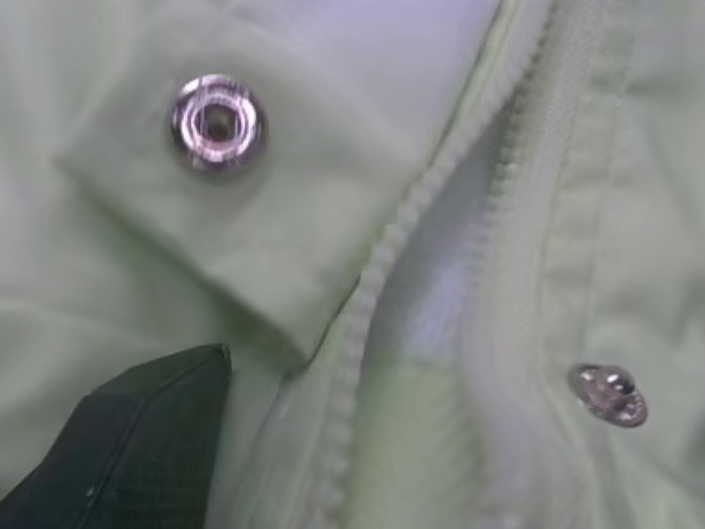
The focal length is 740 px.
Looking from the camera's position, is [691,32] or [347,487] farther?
[691,32]

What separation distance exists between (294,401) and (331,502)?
0.62 inches

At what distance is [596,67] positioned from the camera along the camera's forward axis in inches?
4.13

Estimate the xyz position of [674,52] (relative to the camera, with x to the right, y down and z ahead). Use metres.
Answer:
(0.049, -0.032, 0.110)

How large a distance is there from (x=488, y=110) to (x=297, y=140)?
0.083 ft

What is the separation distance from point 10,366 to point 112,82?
1.47 inches

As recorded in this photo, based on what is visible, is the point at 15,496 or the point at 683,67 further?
the point at 683,67

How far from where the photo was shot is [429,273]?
9.1 cm

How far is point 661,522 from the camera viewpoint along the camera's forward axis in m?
0.073

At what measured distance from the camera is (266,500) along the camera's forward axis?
0.085 metres

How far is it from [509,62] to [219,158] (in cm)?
4.1

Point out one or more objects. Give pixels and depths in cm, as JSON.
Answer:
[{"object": "metal snap", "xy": [214, 123], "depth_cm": 9.3}]

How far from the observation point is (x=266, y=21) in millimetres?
100

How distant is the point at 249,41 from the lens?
0.319 feet

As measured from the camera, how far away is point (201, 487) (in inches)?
3.35

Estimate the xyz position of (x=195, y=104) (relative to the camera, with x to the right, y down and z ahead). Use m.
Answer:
(-0.019, -0.020, 0.093)

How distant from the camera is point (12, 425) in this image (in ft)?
0.287
